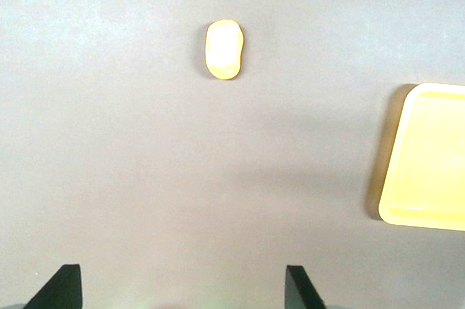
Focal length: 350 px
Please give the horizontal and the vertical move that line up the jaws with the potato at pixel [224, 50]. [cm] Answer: 3.9 right and 19.5 up
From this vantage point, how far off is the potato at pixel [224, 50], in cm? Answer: 53.7
